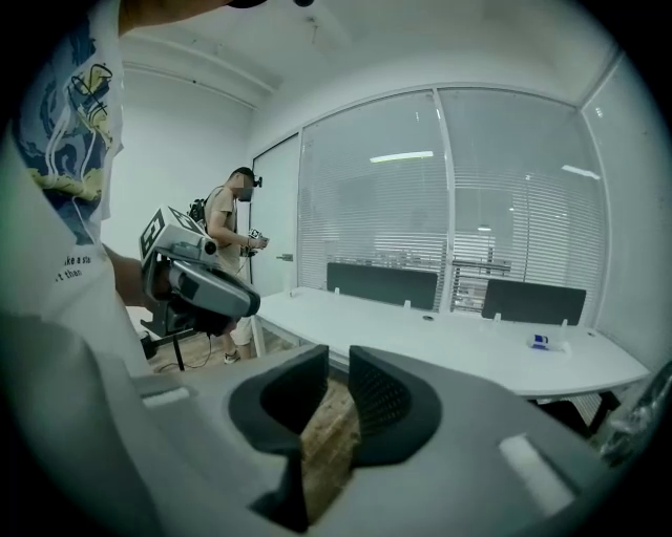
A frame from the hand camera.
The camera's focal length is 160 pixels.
farther from lens, the surface at <221, 157> or the surface at <368, 283> ... The surface at <221, 157>.
depth of the surface at <397, 303> ... 99.9 cm.
the surface at <460, 335> depth estimate ... 61.1 cm.
distance camera to the surface at <318, 203> ... 131.0 cm.
distance from camera to the surface at <306, 328> ... 72.6 cm.
the surface at <191, 236> depth estimate ... 16.6 cm.
